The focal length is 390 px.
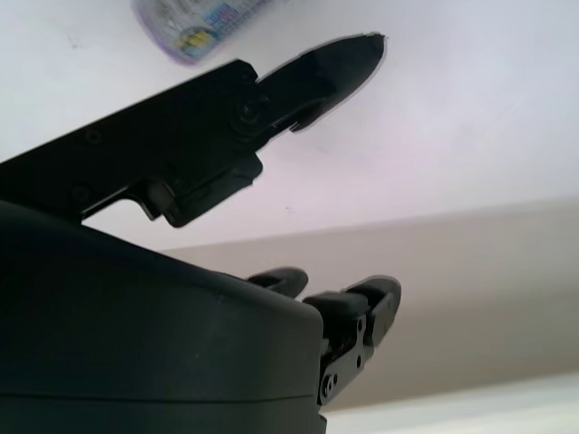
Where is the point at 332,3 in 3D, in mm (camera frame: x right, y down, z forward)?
(28, -137, 245)

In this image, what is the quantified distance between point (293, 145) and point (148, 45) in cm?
16.0

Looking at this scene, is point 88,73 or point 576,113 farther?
point 576,113

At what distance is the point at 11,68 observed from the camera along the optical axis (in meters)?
0.27

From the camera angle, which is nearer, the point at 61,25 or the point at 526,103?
the point at 61,25

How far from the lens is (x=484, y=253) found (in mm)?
537

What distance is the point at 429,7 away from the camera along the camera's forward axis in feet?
0.83

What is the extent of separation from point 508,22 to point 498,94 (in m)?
0.08

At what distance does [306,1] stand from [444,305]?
44.8 cm

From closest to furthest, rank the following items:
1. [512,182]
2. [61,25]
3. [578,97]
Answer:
[61,25] → [578,97] → [512,182]

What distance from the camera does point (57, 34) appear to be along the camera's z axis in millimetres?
249

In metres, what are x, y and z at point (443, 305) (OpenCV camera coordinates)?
(0.216, 0.124, 0.543)

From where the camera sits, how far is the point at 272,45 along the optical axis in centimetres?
26.8

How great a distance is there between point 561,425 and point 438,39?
53.4cm

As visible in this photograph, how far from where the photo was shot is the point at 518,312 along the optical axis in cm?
53.7

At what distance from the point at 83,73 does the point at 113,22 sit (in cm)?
5.0

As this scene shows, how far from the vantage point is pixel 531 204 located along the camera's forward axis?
1.750ft

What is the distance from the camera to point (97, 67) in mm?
270

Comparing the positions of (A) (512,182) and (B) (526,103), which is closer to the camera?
(B) (526,103)

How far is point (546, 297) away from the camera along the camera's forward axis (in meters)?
0.54

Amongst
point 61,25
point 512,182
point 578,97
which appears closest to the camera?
point 61,25

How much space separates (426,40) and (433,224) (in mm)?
311

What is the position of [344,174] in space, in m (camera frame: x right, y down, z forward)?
(0.062, -0.047, 0.436)
